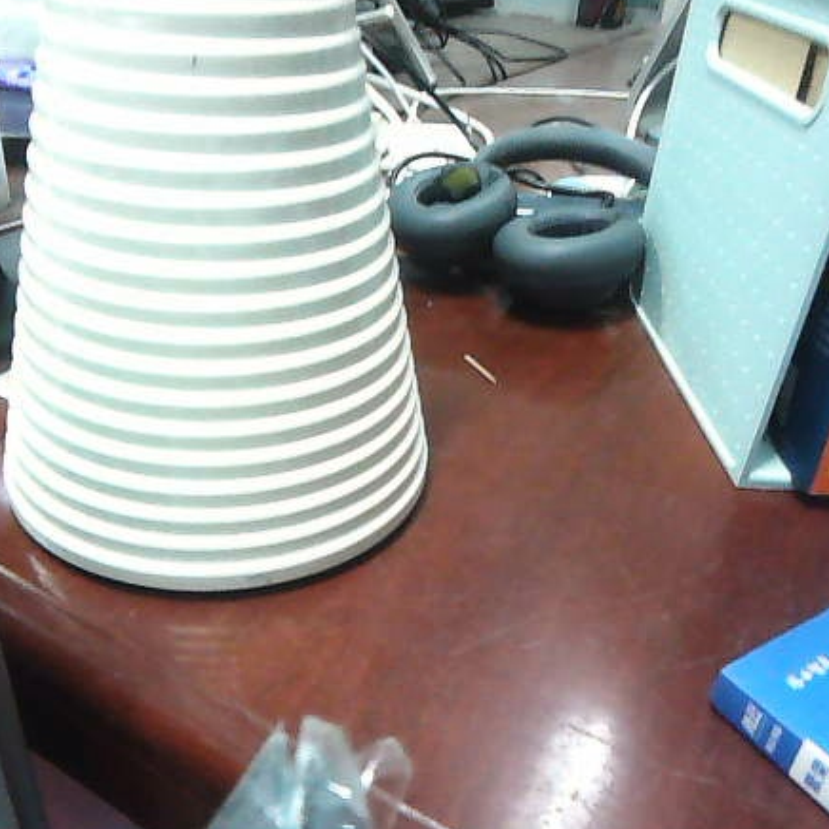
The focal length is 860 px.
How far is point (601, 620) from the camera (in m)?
0.301
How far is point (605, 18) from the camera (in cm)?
149.5
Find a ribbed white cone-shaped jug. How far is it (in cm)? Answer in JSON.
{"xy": [215, 434], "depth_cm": 28.1}
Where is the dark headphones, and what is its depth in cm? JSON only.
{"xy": [567, 250], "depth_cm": 47.3}
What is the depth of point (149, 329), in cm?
27.1
